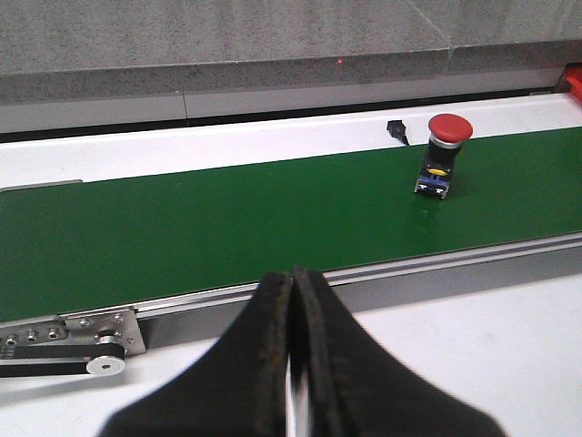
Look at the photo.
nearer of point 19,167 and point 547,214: point 547,214
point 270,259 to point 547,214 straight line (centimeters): 26.4
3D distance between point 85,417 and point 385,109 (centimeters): 54.1
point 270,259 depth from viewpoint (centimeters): 37.6
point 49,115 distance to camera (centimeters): 58.4
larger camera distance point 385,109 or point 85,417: point 385,109
